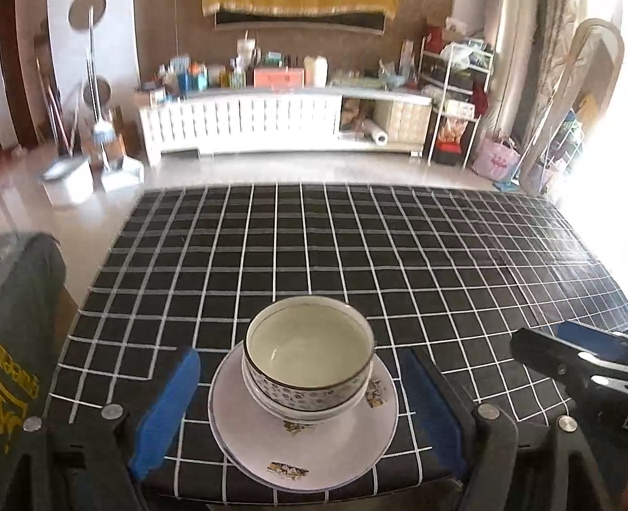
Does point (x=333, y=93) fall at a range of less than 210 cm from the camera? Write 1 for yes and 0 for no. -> 1
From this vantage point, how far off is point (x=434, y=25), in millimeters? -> approx. 1522 mm
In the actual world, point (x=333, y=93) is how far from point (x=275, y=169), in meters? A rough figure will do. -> approx. 0.54 m
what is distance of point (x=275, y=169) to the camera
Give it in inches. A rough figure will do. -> approx. 64 in
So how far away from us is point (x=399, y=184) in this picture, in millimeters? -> approx. 685 mm
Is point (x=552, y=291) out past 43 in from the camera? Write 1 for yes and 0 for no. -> 0
